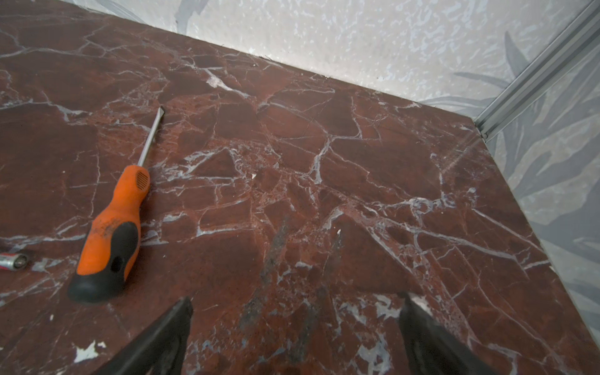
1. Work out how far the orange-handled screwdriver near column 110, row 227 is from the camera's viewpoint. [cm] Format: JSON
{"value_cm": 14.3}
2. How far does the camera sit from the point at column 413, row 74 in cm? Format: JSON
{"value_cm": 38.8}
3. Report the point-to-point distance between the point at column 413, row 74 and the orange-handled screwdriver near column 110, row 227. [cm] Format: JSON
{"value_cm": 47.9}
